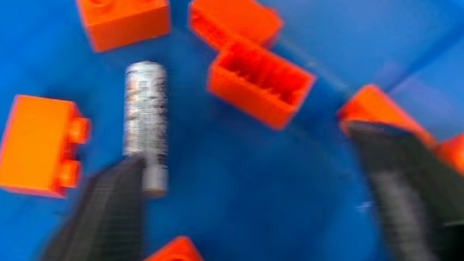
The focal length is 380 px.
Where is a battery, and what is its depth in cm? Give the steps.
Pixel: (145, 120)
Edges: (124, 128), (166, 128)
Size in the image = 166 - 124 = 42 px
Physical size ~ 1.4 cm
Distance = focal length * physical size / size in the image = 380 * 1.4 / 42 = 12.7 cm
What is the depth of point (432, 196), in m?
0.067
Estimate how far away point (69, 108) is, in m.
0.128
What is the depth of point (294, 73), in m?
0.127
